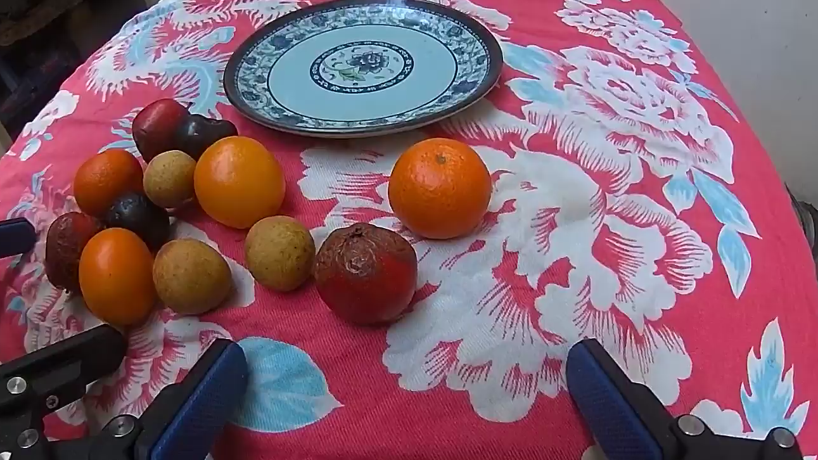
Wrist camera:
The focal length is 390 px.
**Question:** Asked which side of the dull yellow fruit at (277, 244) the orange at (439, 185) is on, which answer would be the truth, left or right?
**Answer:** right

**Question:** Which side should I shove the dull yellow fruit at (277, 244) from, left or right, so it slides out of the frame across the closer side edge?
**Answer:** right

